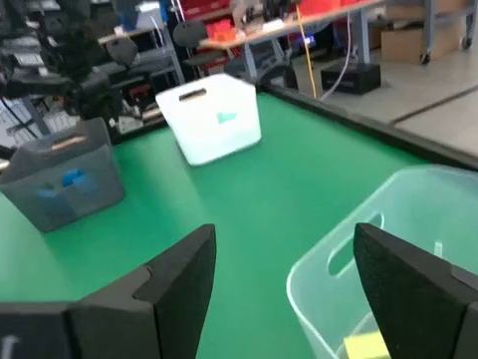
[request] How far to go forward till I'm level with the yellow block at (362, 344)? Give it in mm.
[reply] 46 mm
[request] To center the gripper's aim on the yellow block at (362, 344), which vertical direction in the camera picture?
[reply] down
[request] On which side, left or right, of the fingers is the yellow block at (362, 344)?
[reply] right
